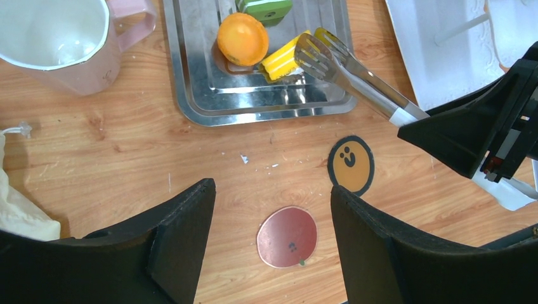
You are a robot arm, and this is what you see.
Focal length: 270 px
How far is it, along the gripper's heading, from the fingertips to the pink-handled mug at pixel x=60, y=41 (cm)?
17.5 centimetres
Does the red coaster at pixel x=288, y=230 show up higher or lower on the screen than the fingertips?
lower
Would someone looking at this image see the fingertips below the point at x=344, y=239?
no
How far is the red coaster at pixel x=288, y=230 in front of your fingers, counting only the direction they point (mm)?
75 millimetres
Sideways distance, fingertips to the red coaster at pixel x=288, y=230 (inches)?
0.7 inches to the right
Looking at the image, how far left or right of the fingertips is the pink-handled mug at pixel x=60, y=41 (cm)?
21.6 centimetres to the left
